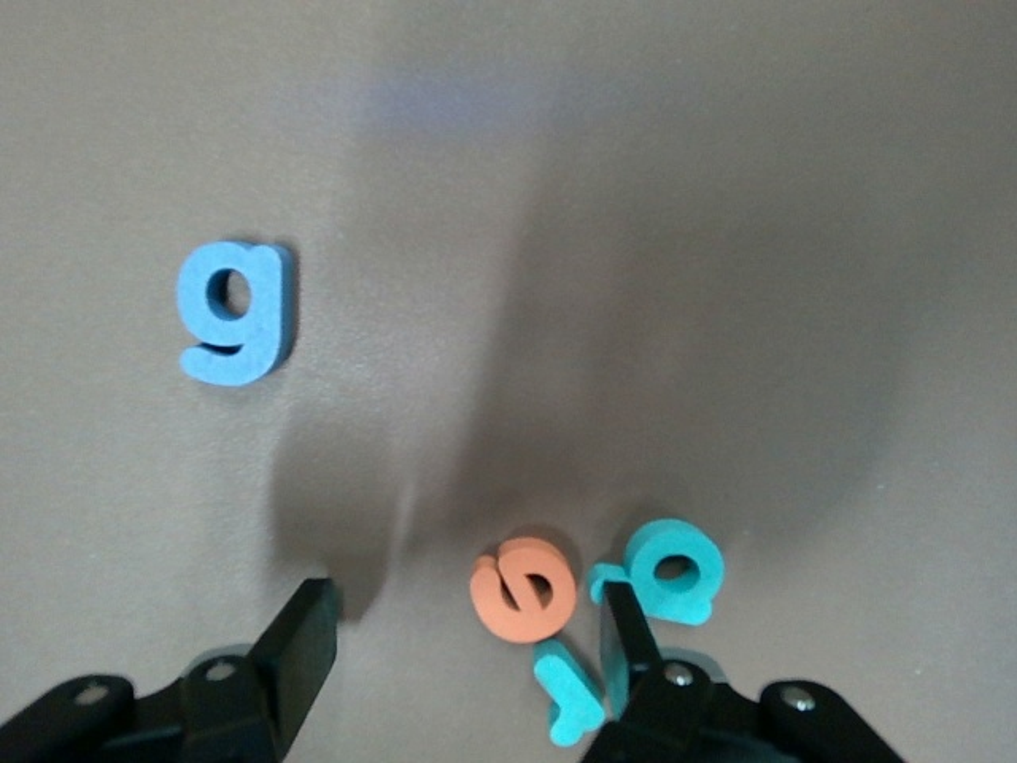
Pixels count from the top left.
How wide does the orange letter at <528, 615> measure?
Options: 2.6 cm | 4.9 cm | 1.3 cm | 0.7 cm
2.6 cm

